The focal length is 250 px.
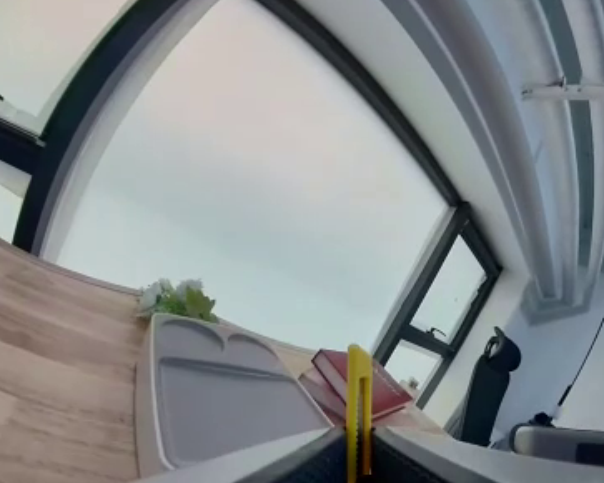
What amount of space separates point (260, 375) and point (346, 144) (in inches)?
39.00

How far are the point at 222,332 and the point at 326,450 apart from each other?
31.4 centimetres

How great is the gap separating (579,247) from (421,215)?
131.6 cm

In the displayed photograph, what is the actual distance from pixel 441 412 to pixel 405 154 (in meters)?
1.932

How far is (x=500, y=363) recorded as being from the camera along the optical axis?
799 millimetres

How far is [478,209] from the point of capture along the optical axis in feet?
4.274

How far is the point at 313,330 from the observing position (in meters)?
1.157

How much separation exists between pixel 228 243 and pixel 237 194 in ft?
0.590

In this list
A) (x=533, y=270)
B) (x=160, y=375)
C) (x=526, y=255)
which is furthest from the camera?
(x=533, y=270)

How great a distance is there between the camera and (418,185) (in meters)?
1.264

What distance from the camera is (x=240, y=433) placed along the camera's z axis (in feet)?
0.593

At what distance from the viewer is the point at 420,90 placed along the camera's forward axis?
0.881m

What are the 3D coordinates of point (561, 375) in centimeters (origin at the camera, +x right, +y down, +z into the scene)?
(249.6, 115.2, 139.3)

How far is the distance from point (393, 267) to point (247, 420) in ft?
4.005

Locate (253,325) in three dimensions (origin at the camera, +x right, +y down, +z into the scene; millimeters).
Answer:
(-213, 347, 1030)

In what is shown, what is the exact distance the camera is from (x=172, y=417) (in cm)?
16.5

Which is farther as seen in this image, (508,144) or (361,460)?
(508,144)

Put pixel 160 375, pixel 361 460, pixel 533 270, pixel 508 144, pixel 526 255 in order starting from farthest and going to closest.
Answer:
pixel 533 270
pixel 526 255
pixel 508 144
pixel 160 375
pixel 361 460

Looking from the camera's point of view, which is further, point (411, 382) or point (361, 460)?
point (411, 382)

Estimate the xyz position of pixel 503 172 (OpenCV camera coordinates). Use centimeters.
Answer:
(98.4, -41.1, 105.3)

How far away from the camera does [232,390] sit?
24.1 centimetres

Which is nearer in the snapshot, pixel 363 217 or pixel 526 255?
pixel 363 217

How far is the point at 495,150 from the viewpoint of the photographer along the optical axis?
988mm
